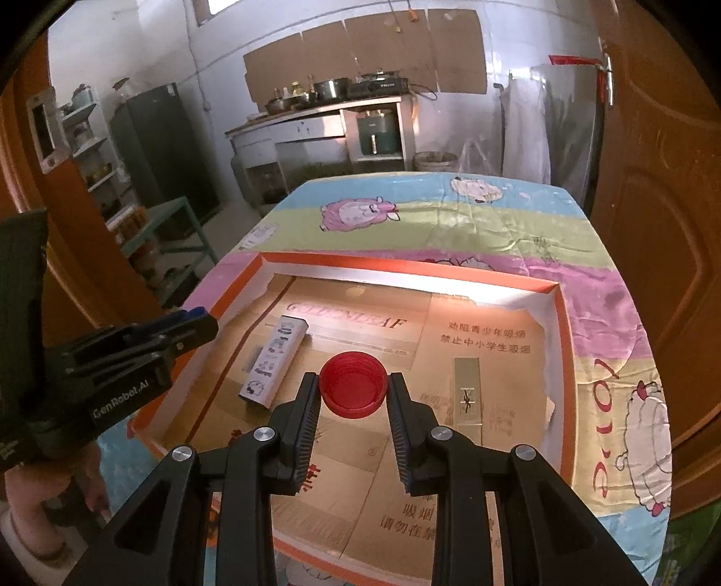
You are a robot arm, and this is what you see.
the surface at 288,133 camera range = 142 centimetres
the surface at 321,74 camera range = 147 centimetres
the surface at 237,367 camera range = 22 centimetres
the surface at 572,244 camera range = 27 centimetres
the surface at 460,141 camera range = 156 centimetres
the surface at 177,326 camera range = 15 centimetres
